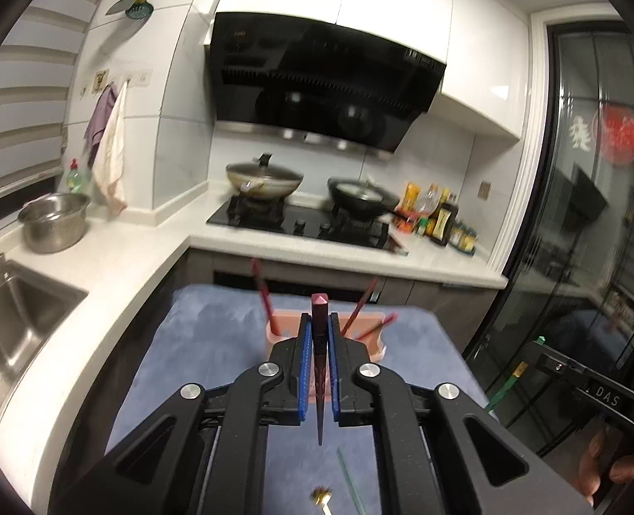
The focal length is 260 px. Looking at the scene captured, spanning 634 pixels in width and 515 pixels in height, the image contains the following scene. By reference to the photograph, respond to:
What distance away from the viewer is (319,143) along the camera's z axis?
3.745 feet

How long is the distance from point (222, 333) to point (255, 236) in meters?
0.40

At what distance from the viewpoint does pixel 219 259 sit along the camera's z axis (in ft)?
2.56

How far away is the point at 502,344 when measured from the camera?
971 mm

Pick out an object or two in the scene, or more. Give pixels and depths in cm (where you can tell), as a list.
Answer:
- white counter (124,266): 48.5 cm
- round steel pot (55,223)
- steel sink (20,308)
- black stove (302,223): 92.0 cm
- dark red chopstick (320,345): 11.6 cm

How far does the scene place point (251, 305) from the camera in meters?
0.58

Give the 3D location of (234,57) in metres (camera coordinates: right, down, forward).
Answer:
(-0.309, -0.739, 0.696)

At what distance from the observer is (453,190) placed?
4.460 ft

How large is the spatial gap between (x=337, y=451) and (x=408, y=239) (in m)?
1.01

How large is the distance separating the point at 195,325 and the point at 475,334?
1294 mm

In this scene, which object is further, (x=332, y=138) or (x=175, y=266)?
(x=332, y=138)

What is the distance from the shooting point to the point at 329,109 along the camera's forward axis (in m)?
0.99

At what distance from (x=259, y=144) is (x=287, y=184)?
41.9 centimetres

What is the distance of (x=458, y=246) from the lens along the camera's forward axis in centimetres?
120.7

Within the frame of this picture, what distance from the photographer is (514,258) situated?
0.94m

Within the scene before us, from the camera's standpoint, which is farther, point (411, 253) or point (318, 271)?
point (411, 253)

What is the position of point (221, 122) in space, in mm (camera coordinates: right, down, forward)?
(-460, -645, 1040)
